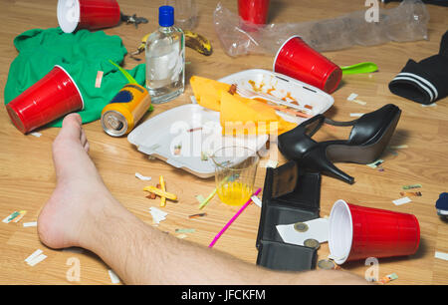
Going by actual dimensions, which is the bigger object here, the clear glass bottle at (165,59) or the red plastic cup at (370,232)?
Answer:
bigger is the clear glass bottle
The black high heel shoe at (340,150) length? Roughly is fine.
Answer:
0.2 metres end to end.
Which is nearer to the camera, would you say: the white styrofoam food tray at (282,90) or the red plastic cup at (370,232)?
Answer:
The nearer one is the red plastic cup.
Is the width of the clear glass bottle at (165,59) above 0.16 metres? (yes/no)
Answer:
no
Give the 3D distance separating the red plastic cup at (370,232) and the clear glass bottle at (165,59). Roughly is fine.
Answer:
0.6 metres
